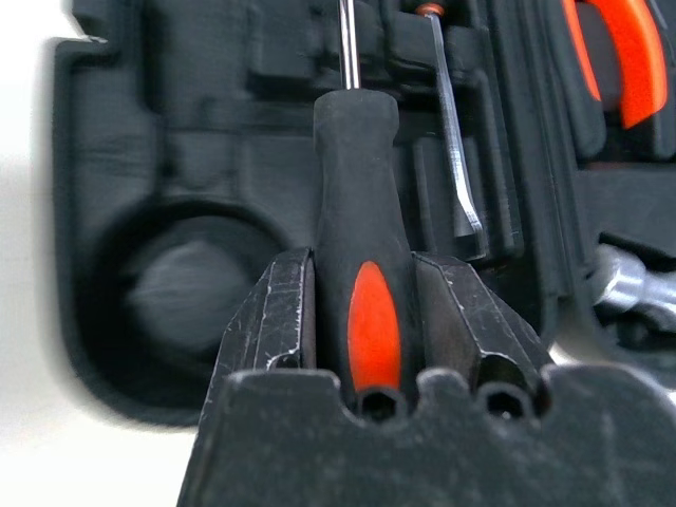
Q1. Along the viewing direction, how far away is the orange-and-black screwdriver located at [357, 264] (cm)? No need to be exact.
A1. Approximately 8 centimetres.

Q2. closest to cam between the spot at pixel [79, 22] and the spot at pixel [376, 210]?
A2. The spot at pixel [376, 210], by the look of it.

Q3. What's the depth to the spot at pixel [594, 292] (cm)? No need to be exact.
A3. I'd say 14 centimetres.

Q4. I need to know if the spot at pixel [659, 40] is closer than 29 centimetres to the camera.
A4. Yep

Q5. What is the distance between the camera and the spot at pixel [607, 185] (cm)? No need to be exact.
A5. Approximately 14 centimetres.

